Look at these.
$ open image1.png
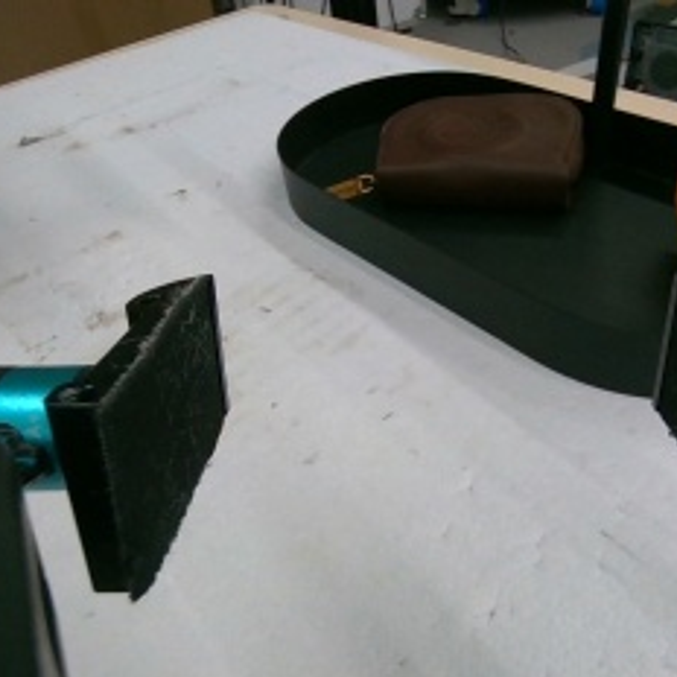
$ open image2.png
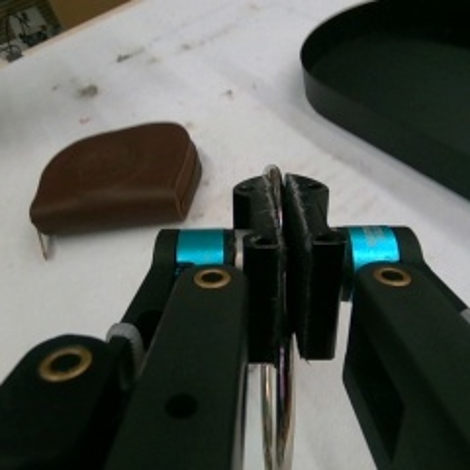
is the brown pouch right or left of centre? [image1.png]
right

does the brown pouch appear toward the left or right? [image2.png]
left

